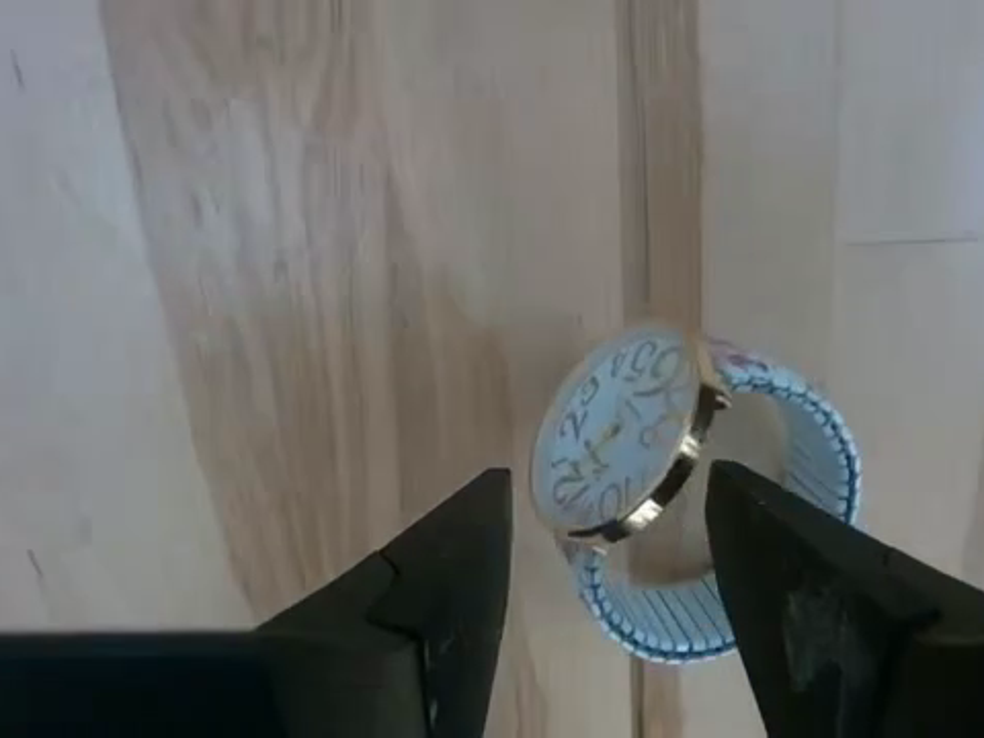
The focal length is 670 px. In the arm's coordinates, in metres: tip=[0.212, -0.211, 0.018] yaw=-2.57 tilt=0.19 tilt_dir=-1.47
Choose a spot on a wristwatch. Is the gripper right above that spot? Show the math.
Wristwatch: at (628, 443)
Where the gripper would land: (617, 490)
Gap right in the picture ≈ 0.000 m
Gap up in the picture ≈ 0.009 m
Picture right, in the arm's axes = (cos(yaw), sin(yaw)) = (cos(-2.57), sin(-2.57)) = (-0.841, -0.541)
Picture up, in the arm's axes = (-sin(yaw), cos(yaw)) = (0.541, -0.841)
Move = gap right × picture right + gap up × picture up = 0.000 × (-0.841, -0.541) + 0.009 × (0.541, -0.841) = (0.005, -0.008) m
New position = tip + move = (0.212, -0.211) + (0.005, -0.008) = (0.217, -0.219) m
Distance to move = √(0.005² + (-0.008)²) = 0.009 m
Lined up (within 0.02 m)? 0.009 < 0.02, so yes
